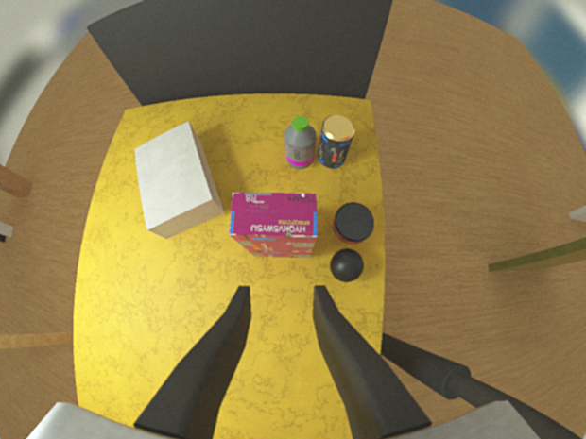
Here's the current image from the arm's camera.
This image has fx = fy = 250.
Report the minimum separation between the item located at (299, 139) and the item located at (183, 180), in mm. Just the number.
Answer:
178
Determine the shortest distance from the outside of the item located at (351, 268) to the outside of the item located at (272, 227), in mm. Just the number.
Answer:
41
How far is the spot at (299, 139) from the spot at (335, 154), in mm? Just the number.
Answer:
85
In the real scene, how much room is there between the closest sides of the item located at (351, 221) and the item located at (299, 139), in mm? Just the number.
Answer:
125
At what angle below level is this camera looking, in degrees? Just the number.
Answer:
73
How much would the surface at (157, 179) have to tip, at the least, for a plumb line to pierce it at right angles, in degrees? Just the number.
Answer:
0
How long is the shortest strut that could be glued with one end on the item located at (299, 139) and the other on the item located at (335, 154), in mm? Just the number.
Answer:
10
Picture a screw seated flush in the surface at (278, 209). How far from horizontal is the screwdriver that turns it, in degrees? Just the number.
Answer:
90
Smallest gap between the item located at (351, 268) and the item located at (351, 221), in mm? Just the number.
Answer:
16
